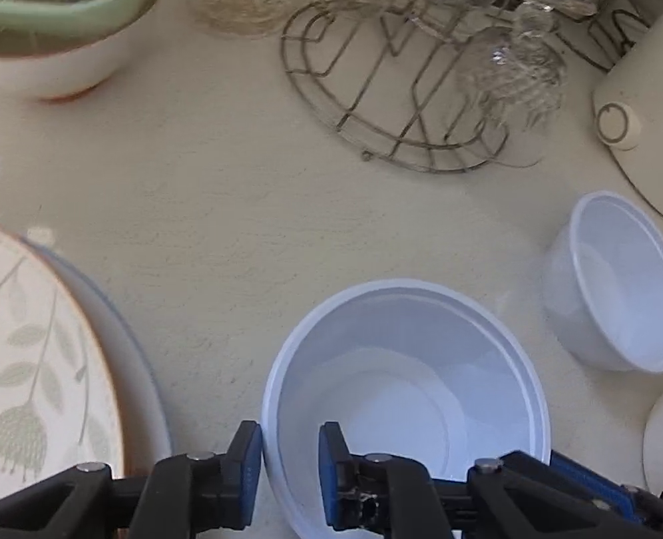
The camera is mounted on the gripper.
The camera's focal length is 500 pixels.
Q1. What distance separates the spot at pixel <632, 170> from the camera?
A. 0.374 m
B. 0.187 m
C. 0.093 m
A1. A

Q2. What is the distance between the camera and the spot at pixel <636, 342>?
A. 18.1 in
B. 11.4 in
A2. B

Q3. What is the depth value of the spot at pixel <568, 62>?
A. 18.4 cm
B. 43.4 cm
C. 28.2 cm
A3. B

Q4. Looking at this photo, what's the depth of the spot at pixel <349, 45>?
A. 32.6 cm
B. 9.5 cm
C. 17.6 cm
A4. A

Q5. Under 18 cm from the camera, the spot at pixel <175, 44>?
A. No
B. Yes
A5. A

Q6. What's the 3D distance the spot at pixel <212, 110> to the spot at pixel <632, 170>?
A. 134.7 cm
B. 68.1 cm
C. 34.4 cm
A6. C

